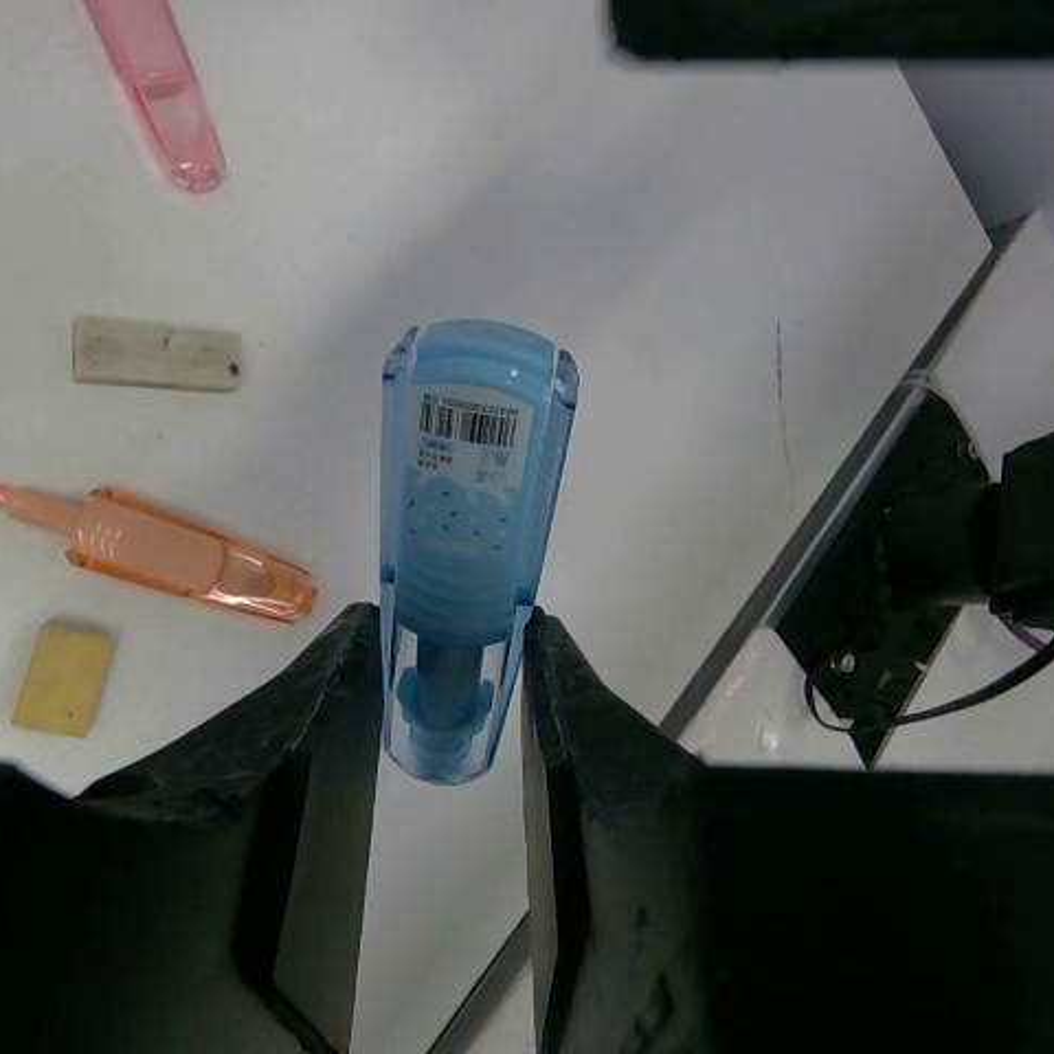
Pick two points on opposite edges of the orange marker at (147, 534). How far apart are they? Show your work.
Real size ≈ 2.5 cm
Edge pixels: (132, 581), (156, 508)
Size in pixels = √((156 − 132)² + (581 − 508)²) = 77 px
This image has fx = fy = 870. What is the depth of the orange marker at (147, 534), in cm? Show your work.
Distance = focal length × real size ÷ size in pixels = 870 × 2.5 ÷ 77 = 28.2 cm
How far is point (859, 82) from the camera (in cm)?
51.7
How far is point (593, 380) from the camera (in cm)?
39.6
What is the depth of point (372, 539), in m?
0.335
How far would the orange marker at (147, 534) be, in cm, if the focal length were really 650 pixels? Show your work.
Distance = focal length × real size ÷ size in pixels = 650 × 2.5 ÷ 77 = 21.1 cm
